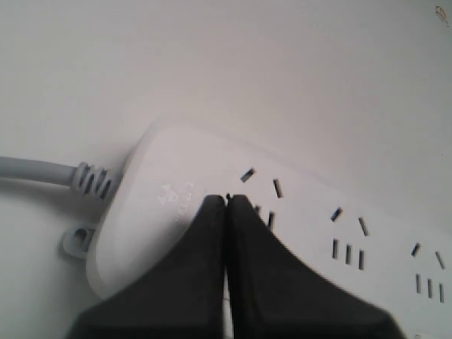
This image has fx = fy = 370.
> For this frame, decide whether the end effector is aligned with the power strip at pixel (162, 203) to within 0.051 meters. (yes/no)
yes
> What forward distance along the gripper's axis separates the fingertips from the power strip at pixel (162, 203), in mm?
14
